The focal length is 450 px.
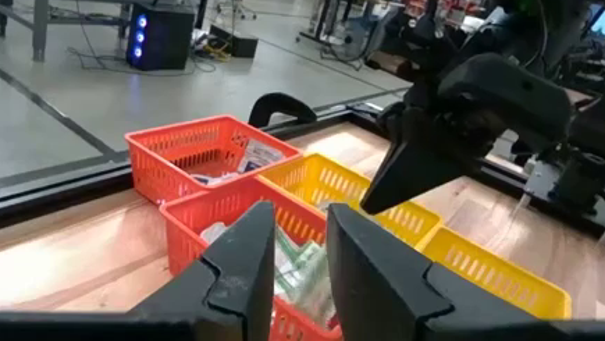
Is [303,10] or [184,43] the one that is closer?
[184,43]

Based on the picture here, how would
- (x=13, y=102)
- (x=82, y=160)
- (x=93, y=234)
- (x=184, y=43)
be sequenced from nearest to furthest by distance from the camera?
(x=93, y=234) < (x=82, y=160) < (x=13, y=102) < (x=184, y=43)

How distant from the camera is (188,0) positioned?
3.173 meters

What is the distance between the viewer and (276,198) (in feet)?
1.323

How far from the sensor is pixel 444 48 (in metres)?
0.309

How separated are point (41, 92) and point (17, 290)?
2.308 m

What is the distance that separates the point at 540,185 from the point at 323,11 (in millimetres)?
3510

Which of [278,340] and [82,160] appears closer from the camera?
[278,340]

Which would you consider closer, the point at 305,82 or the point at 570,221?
the point at 570,221

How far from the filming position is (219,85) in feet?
9.632

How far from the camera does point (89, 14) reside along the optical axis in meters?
3.278

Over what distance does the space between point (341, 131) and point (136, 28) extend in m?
2.522

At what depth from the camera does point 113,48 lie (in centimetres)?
317.2

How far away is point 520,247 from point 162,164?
41.1 centimetres

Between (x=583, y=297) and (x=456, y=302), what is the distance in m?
0.502

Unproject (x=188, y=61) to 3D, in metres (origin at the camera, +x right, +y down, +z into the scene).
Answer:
(-0.841, -0.798, 3.218)

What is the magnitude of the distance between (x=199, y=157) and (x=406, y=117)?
27.3cm

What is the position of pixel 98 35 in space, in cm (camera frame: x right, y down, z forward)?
(-160.4, -105.8, 335.1)

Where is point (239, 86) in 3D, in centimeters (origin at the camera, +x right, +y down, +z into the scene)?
(-42.8, -56.4, 299.8)

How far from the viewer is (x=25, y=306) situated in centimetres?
28.4

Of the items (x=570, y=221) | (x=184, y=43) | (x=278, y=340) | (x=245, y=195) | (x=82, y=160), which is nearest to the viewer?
(x=278, y=340)

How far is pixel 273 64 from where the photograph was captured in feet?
11.770

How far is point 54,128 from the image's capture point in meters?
1.939
